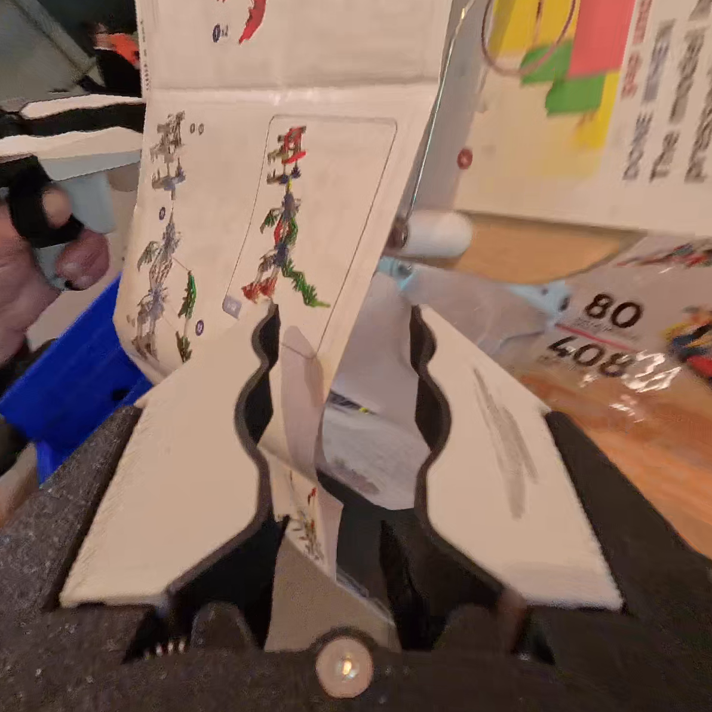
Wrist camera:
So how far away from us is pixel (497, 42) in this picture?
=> approx. 14.2 centimetres
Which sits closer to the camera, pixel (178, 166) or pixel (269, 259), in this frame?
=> pixel (269, 259)
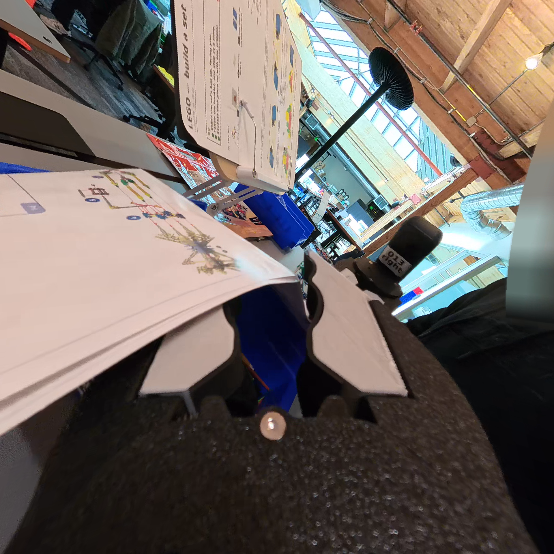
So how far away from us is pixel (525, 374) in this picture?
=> approx. 24.5 centimetres
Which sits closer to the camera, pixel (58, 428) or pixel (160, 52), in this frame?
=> pixel (58, 428)
